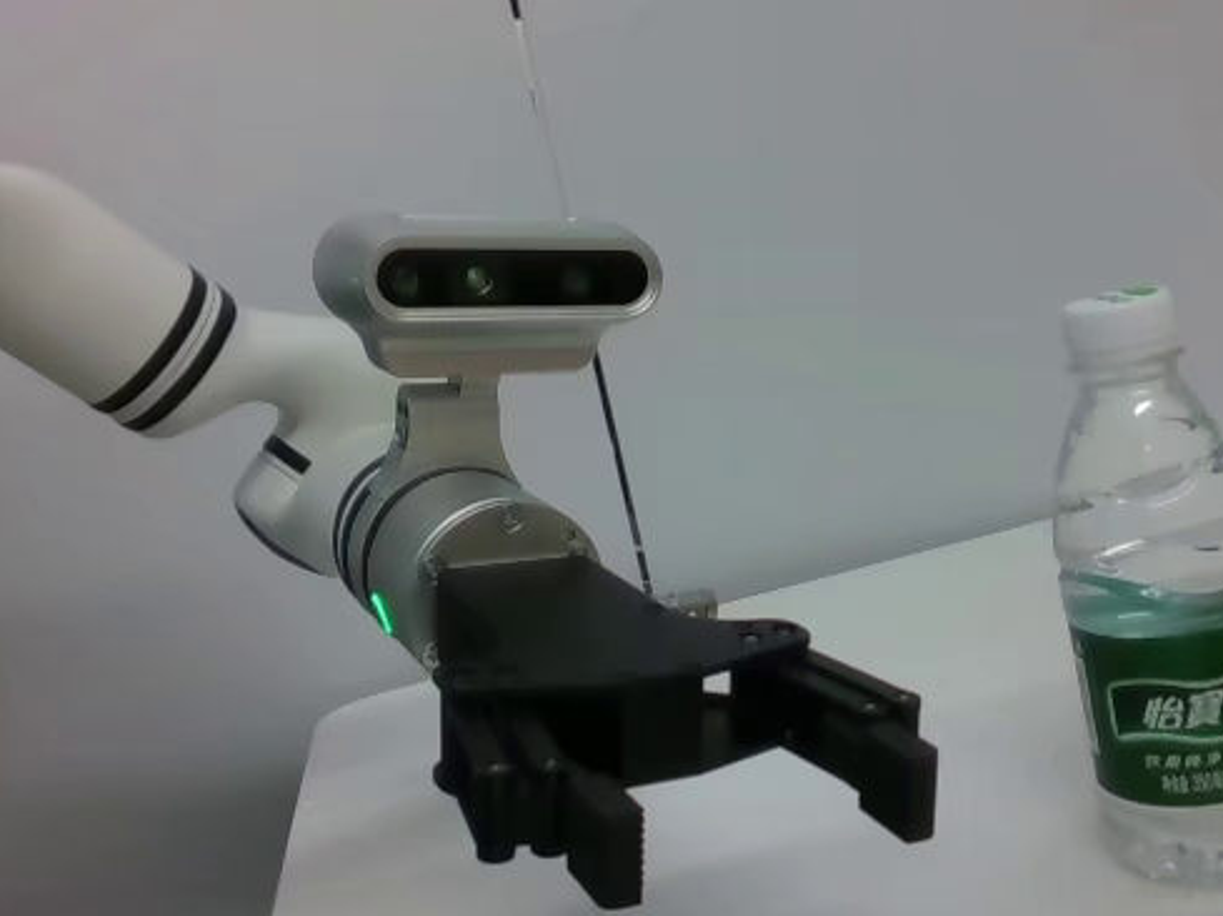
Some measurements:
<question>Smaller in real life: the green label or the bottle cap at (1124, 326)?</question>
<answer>the bottle cap</answer>
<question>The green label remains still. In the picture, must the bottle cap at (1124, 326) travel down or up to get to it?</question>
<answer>down</answer>
